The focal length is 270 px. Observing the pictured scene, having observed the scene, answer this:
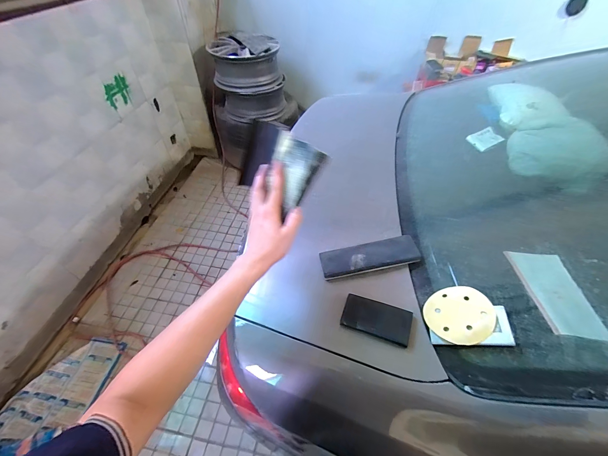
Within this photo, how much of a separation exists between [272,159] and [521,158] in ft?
3.077

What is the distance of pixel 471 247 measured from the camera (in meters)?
0.640

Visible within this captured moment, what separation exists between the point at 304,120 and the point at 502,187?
0.839 meters

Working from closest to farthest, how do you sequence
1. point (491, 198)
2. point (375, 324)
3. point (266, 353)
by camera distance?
point (375, 324) → point (266, 353) → point (491, 198)

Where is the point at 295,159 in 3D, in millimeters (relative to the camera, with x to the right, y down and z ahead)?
(-15, -119, 464)

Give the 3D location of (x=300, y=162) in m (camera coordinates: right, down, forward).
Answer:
(-0.006, -0.113, 0.460)

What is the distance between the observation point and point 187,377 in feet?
1.302

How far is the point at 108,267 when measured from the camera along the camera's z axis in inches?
89.34

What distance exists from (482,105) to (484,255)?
1010 millimetres

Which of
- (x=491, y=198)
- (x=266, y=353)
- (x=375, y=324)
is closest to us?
(x=375, y=324)

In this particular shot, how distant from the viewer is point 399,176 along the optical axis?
2.926 feet

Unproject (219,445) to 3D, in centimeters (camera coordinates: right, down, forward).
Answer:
(-43.8, 112.9, 138.8)

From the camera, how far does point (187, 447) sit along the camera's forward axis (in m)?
1.391

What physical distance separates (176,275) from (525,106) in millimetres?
2370

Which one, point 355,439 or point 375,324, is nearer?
point 375,324

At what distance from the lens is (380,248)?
0.680m

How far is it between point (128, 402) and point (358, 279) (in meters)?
0.493

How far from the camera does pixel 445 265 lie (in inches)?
25.15

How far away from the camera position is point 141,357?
37.6 cm

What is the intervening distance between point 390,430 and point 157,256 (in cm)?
224.4

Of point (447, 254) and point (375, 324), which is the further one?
point (447, 254)

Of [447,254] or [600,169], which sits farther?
[600,169]

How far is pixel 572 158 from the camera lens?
2.752 feet
